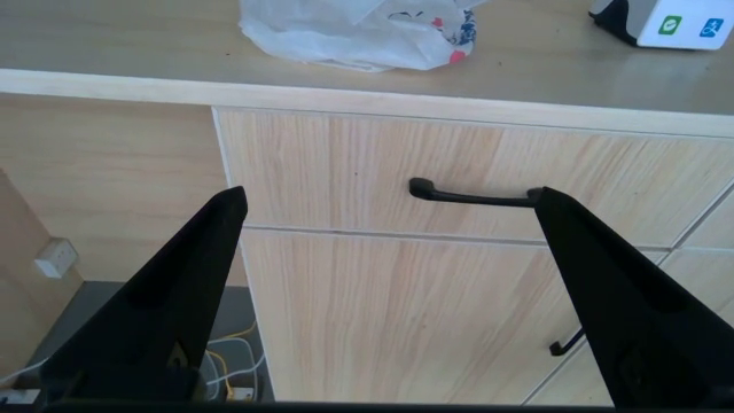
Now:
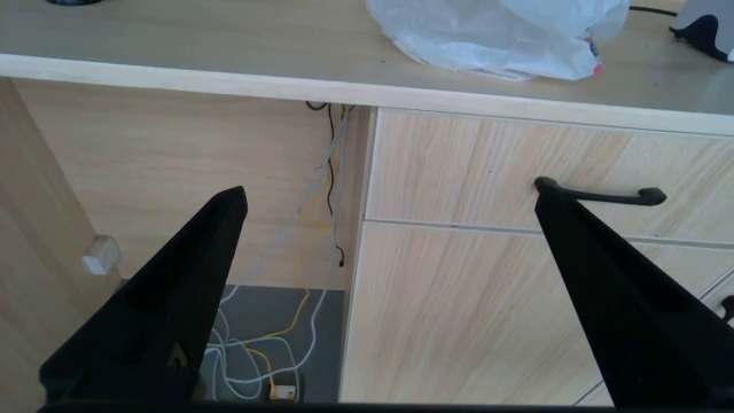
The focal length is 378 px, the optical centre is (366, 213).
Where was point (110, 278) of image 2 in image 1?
[68, 280]
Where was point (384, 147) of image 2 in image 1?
[231, 149]
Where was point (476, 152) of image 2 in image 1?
[333, 152]
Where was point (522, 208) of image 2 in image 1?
[403, 211]
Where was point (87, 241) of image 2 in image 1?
[39, 244]
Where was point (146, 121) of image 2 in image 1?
[81, 119]
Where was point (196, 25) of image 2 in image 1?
[43, 17]
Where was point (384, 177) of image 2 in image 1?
[242, 181]
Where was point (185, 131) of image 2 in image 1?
[123, 129]
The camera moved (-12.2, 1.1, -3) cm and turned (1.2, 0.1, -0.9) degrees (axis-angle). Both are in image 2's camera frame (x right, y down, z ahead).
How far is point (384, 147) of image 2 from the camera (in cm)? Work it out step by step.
Same point in image 1: (231, 149)
Lens distortion: small
With the camera's turn undone = (231, 149) rotated by (-1.2, -0.1, 0.9) degrees = (232, 155)
Shift in x = 232 - 384 = -152 px
Pixels from centre = 232 - 366 = -134 px
Depth = (focal length * move right - pixels from centre * move ahead) / shift = (378 * (-12.2) - (-134) * (-3)) / (-152) = (-4611.6 - 402) / (-152) = -5013.6 / (-152) = 33.0 cm
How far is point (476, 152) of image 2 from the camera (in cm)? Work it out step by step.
Same point in image 1: (333, 152)
Lens distortion: small
With the camera's turn undone = (333, 152) rotated by (-1.2, -0.1, 0.9) degrees = (333, 160)
Shift in x = 333 - 476 = -143 px
Pixels from centre = 333 - 366 = -33 px
Depth = (focal length * move right - pixels from centre * move ahead) / shift = (378 * (-12.2) - (-33) * (-3)) / (-143) = (-4611.6 - 99) / (-143) = -4710.6 / (-143) = 32.9 cm
